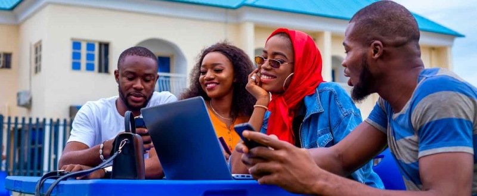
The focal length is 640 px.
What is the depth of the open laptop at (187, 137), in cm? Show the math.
Endpoints: (142, 109), (232, 179)
Physical size ≈ 40.2 cm
Apparent size = √((232 − 142)² + (179 − 109)²) = 114 px
Distance from the camera = focal length × physical size / apparent size = 640 × 40.2 / 114 = 225.7 cm
